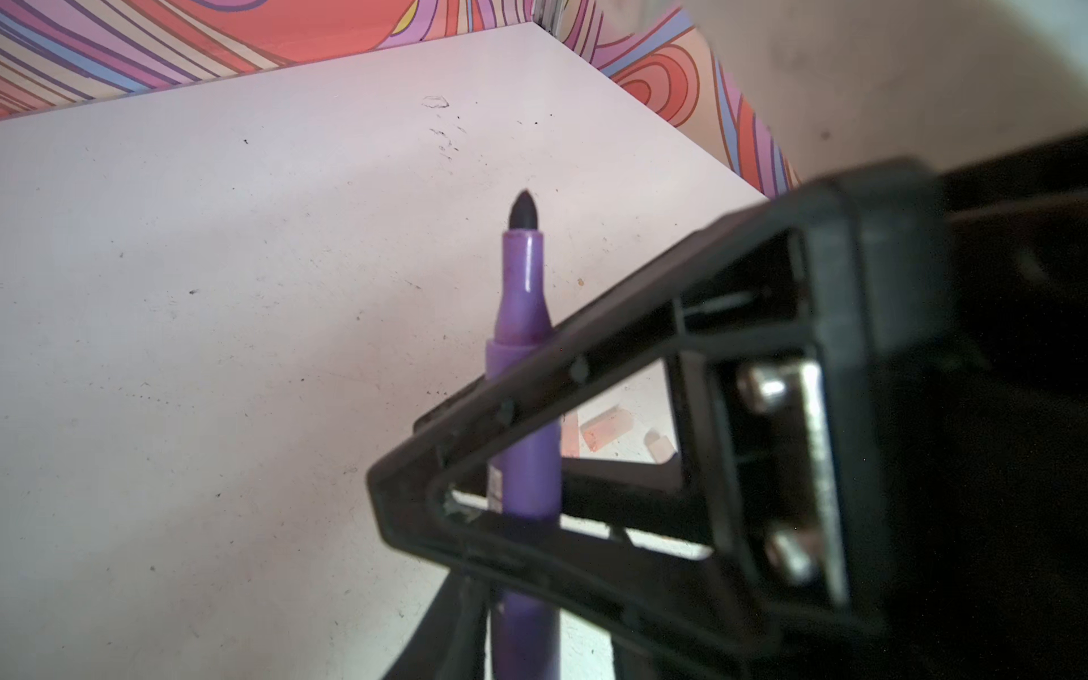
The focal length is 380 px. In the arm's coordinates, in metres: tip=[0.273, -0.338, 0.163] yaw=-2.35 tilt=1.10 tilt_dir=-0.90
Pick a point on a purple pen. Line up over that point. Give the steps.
Purple pen: at (525, 330)
Going straight down, the gripper lands at: (482, 593)
Offset right in the image ≈ -0.014 m (measured parallel to the ground, though from here the point appears right of the landing spot)
Offset up in the image ≈ 0.034 m
Image right, in the arm's axes = (cos(yaw), sin(yaw)) = (cos(-2.35), sin(-2.35)) = (-0.703, -0.711)
Image up, in the arm's axes = (-sin(yaw), cos(yaw)) = (0.711, -0.703)
Move = offset right × image right + offset up × image up = -0.014 × (-0.703, -0.711) + 0.034 × (0.711, -0.703) = (0.034, -0.014) m
Goal = tip + move = (0.273, -0.338) + (0.034, -0.014) = (0.307, -0.352) m
Distance to move = √(0.034² + (-0.014)²) = 0.037 m
Lined up before the move (within 0.02 m)? 0.037 ≥ 0.02, so no
